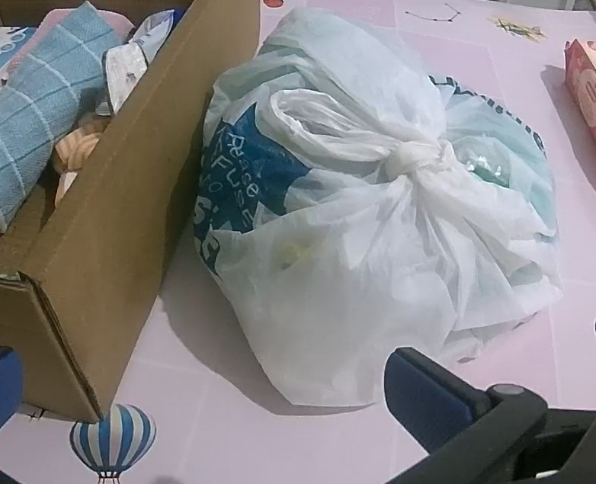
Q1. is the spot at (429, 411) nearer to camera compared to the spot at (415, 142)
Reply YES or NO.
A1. YES

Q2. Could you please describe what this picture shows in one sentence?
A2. A tied, mostly white plastic bag rests on a pale pink patterned surface beside an open cardboard box holding a blue checked cloth and other items, with parts of a gripper visible at the lower edge.

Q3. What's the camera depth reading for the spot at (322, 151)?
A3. 28.1 cm

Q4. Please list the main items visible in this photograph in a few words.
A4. Plastic bag, cardboard box, cloth, patterned surface, gripper

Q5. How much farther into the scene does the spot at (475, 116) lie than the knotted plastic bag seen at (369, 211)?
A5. 7.3 cm

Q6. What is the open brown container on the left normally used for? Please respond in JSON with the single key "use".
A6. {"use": "storing or transporting items"}

